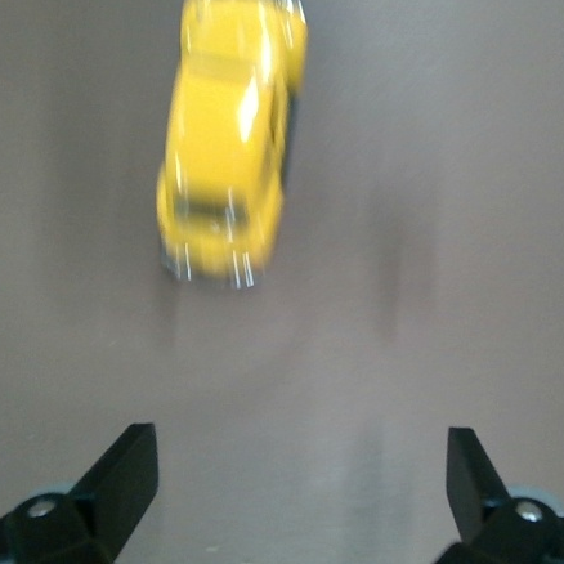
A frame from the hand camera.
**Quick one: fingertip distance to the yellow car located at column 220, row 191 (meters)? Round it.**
0.09

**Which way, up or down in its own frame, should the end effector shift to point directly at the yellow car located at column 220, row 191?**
up

